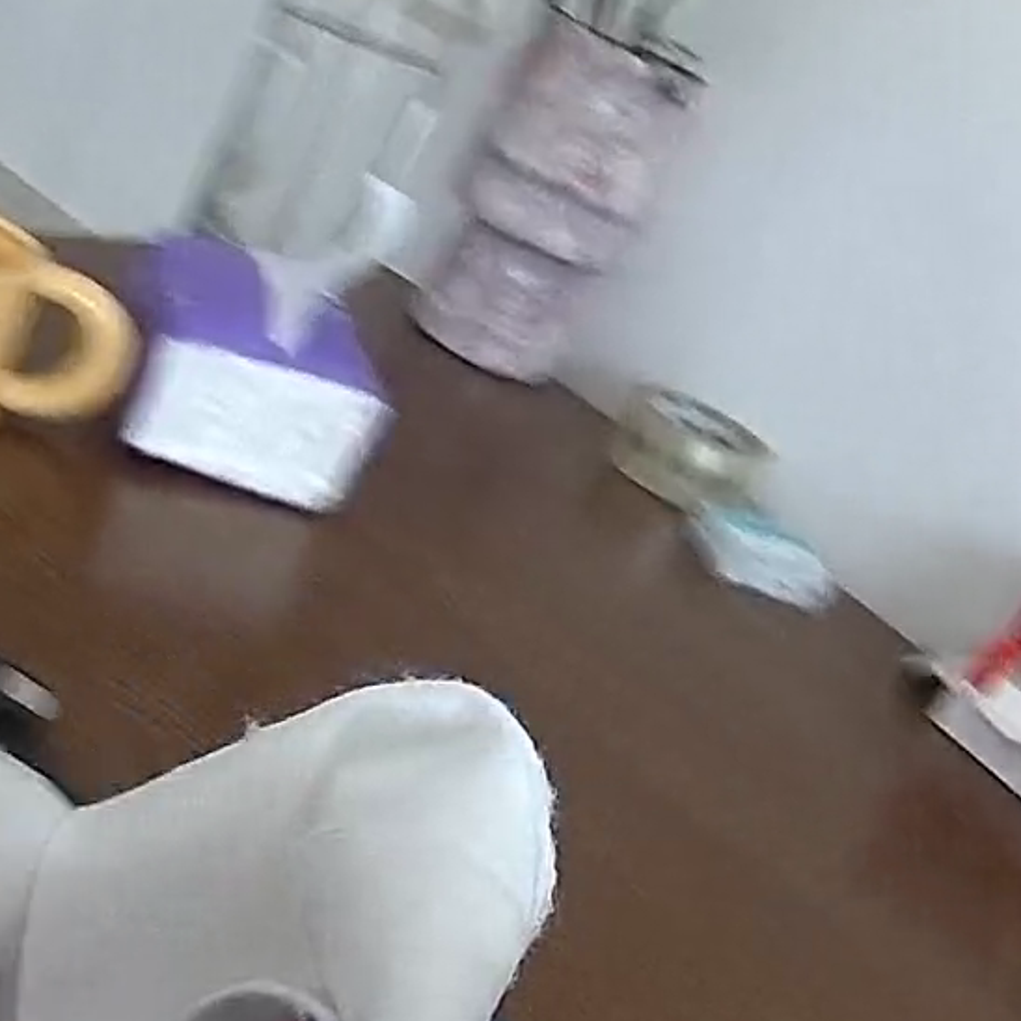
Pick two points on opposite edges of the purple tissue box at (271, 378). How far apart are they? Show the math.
Actual size ~ 10.9 cm
Edge pixels: (151, 337), (389, 420)
Size in pixels = sqrt((389 - 151)**2 + (420 - 337)**2) = 252 px
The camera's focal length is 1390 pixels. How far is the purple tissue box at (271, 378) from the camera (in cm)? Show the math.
Depth = focal length * actual size / size in pixels = 1390 * 10.9 / 252 = 60.1 cm
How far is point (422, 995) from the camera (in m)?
0.113
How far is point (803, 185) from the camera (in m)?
0.841
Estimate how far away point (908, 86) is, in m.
0.783
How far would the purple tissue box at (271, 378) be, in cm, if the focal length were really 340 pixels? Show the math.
Depth = focal length * actual size / size in pixels = 340 * 10.9 / 252 = 14.7 cm
